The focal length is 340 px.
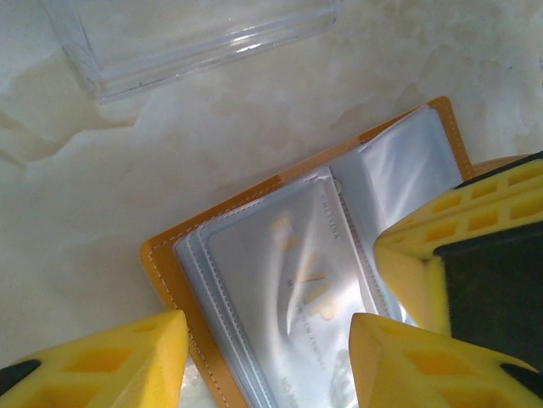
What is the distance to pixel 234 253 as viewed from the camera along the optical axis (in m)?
0.115

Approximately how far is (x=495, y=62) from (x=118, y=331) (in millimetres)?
231

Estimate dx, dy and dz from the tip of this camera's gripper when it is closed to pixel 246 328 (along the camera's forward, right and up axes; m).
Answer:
(0.023, -0.008, -0.008)

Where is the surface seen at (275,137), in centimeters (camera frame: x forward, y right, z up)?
(13.4, 0.4, 2.8)

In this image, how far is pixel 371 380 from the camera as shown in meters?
0.077

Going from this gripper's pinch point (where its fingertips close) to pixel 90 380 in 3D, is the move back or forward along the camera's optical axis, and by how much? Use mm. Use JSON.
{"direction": "back", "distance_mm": 35}

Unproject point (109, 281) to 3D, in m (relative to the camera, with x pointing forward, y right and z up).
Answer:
(0.109, -0.051, -0.025)

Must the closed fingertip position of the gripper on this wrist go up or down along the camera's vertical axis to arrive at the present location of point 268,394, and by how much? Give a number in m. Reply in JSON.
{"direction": "down", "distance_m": 0.034}

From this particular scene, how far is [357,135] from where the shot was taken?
149 mm

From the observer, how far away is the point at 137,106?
0.113 metres

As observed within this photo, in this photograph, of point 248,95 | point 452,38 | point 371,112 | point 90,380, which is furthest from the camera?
point 452,38

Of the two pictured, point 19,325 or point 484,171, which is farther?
point 484,171

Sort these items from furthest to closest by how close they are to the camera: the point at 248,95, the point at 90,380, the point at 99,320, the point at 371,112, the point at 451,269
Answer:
the point at 371,112, the point at 248,95, the point at 99,320, the point at 451,269, the point at 90,380

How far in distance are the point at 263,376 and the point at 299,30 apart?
0.137 meters

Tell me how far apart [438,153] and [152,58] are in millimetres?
134

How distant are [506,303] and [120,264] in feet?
0.364

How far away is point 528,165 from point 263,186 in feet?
0.288

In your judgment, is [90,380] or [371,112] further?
[371,112]

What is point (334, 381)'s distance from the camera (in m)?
0.130

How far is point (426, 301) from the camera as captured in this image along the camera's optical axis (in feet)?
0.312

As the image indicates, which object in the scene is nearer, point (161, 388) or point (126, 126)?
point (161, 388)

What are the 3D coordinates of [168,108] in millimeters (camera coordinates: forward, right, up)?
(117, -34, 35)

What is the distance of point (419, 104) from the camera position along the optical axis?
0.543ft

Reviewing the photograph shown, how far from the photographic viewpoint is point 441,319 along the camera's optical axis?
0.093m

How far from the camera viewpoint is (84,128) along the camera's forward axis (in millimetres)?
107

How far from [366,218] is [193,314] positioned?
78 millimetres

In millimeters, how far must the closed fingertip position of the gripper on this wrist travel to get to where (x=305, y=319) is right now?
35
